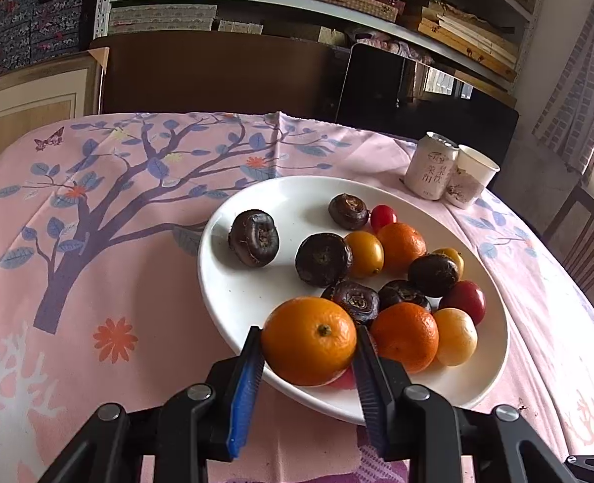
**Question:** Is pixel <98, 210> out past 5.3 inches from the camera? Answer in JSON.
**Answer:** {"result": true}

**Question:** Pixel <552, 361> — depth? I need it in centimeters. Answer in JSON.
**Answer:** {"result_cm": 21.3}

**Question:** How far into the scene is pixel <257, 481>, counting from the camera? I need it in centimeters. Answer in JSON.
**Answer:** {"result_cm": 12.2}

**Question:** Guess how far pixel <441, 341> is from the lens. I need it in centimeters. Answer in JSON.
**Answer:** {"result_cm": 17.4}

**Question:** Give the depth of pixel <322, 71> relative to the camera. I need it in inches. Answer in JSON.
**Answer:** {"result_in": 39.4}

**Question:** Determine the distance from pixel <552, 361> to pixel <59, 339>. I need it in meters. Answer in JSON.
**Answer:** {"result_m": 0.435}

